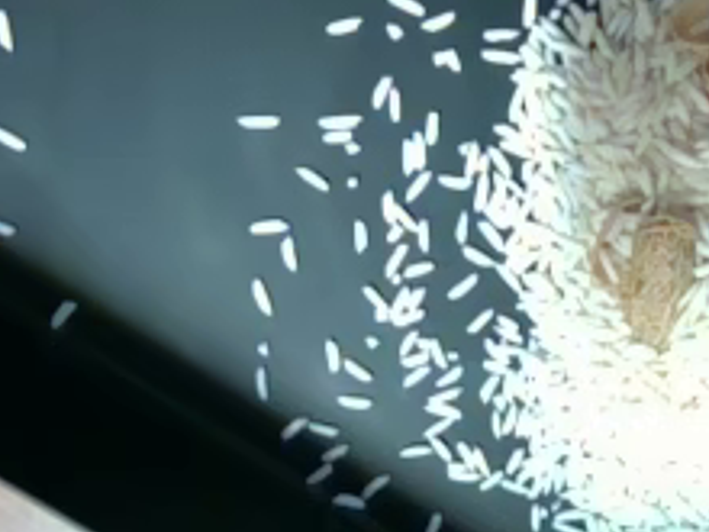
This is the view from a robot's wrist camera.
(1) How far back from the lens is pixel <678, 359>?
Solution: It's 19.2 cm away.
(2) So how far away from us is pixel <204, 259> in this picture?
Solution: The depth is 21.4 cm.
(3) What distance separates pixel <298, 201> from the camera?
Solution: Roughly 20.8 cm.
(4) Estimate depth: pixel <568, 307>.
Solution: Close to 19.8 cm.
